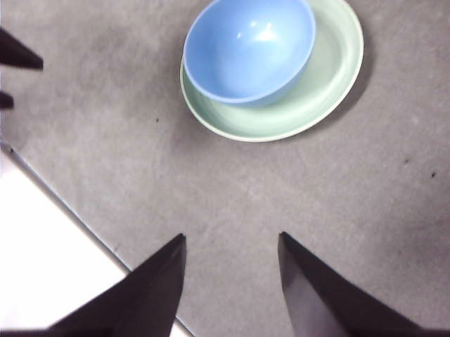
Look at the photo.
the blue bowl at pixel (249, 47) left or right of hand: Right.
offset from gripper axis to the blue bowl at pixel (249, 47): Right by 1 inch; up by 3 inches.
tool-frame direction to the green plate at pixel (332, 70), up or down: Up.
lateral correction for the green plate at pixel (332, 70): Right.
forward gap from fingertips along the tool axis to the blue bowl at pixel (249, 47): 11 inches.
